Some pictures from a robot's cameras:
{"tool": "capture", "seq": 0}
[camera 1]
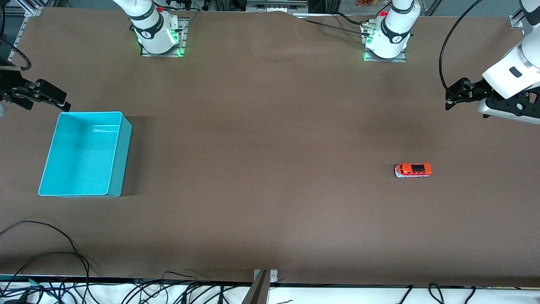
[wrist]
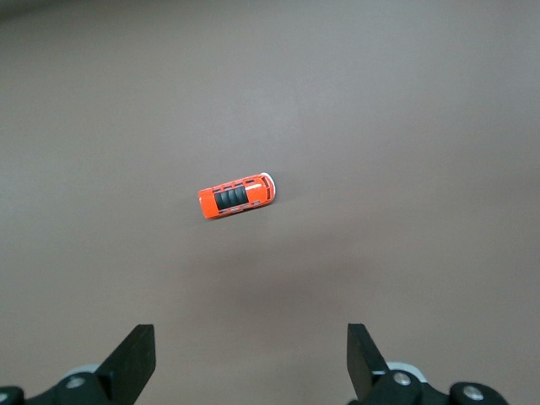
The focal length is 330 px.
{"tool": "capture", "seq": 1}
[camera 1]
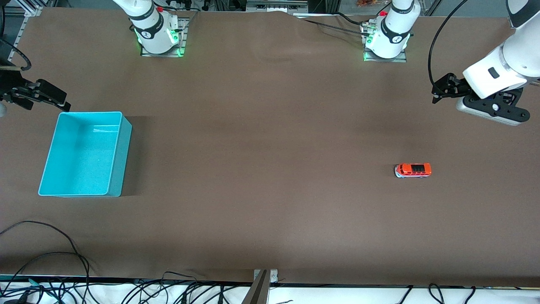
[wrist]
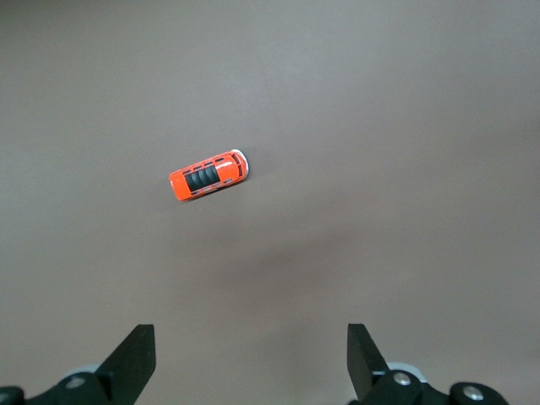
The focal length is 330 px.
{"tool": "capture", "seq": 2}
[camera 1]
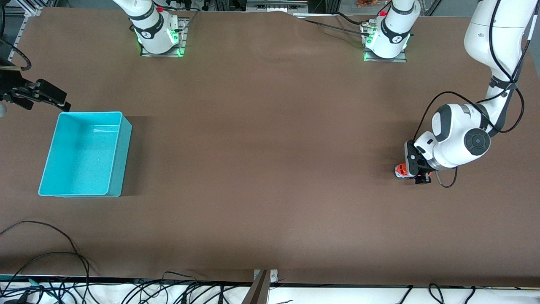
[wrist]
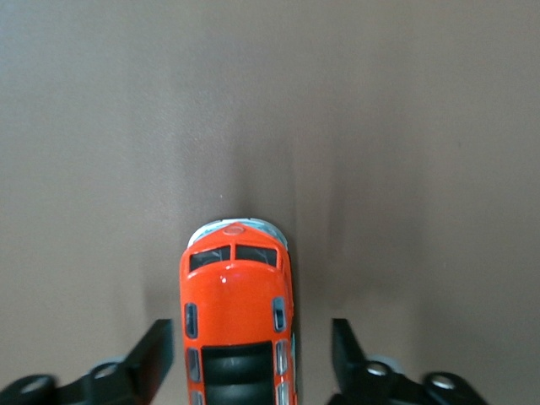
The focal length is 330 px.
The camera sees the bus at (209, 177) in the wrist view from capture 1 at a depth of 50.4 cm.
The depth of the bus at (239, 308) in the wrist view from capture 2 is 12.6 cm.
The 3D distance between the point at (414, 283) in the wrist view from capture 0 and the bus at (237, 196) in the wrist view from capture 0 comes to 34.3 cm.
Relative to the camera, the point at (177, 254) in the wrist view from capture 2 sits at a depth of 17.3 cm.
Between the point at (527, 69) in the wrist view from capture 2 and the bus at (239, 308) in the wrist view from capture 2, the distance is 19.6 cm.
